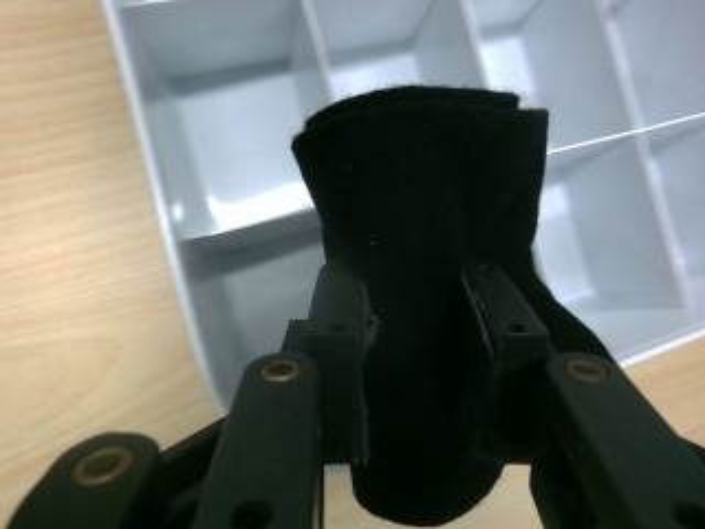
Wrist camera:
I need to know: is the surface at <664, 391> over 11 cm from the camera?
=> Yes
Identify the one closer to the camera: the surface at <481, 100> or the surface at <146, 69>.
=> The surface at <481, 100>
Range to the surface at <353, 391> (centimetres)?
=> Approximately 8 cm
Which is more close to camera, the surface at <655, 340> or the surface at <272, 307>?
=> The surface at <655, 340>
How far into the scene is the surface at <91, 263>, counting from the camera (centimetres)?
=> Approximately 20 cm
